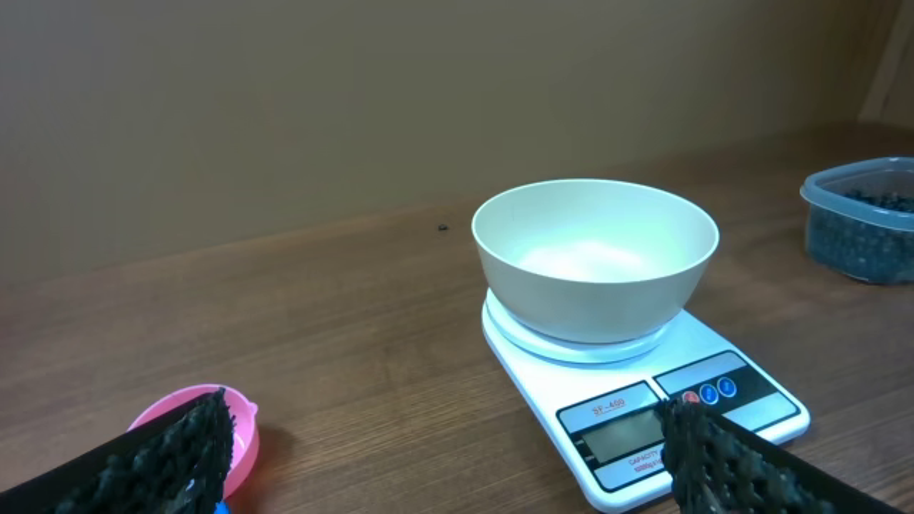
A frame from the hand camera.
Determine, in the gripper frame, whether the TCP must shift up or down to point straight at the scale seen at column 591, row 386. down
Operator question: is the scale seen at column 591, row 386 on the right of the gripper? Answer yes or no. yes
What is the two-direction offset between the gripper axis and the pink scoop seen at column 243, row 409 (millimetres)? left 135, down 141
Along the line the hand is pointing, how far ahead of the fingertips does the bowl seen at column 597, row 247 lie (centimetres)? 29.6
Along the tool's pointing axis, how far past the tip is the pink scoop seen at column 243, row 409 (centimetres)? 14.8
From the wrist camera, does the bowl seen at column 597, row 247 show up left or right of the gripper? right
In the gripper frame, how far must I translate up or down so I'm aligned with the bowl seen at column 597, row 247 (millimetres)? down 97
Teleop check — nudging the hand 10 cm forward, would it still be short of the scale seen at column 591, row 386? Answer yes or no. yes
